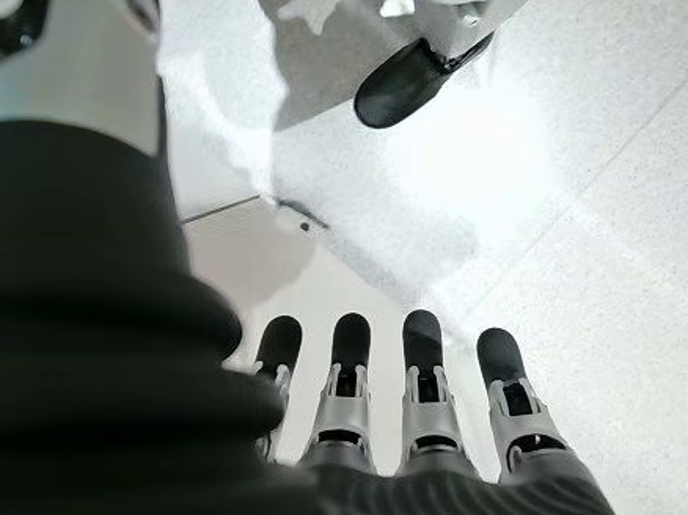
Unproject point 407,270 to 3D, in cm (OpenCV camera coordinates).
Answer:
(7.5, 1.6, 54.2)

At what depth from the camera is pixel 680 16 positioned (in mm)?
464

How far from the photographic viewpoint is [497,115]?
50.2 centimetres

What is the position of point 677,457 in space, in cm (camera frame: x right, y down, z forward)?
(40.9, 24.5, 55.0)

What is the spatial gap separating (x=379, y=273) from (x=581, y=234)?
9.16 inches

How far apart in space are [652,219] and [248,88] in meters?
0.470

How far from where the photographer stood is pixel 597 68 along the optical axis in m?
0.483

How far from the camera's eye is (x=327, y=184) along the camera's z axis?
535 mm

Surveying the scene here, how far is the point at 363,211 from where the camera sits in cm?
53.5

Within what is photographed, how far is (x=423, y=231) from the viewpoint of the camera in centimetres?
53.3

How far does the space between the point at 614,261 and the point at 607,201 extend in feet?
0.227

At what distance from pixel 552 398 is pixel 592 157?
28.4cm

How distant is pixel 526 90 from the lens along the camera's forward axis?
1.623ft

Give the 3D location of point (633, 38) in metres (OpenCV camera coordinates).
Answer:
(0.299, -0.226, 0.473)

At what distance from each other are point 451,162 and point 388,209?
0.087 meters

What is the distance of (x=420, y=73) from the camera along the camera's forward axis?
47.1 cm

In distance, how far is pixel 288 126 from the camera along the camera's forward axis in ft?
1.731

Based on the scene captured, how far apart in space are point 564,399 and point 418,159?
0.337 m
